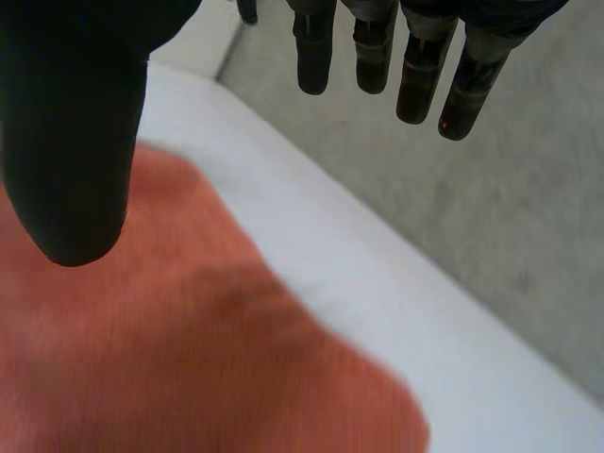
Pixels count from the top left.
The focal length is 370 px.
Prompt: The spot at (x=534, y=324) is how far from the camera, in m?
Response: 0.567 metres.

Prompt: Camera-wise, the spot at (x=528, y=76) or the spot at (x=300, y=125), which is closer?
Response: The spot at (x=528, y=76).

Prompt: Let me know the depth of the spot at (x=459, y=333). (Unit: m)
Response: 0.470 metres.

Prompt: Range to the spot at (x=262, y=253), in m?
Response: 0.376 metres.

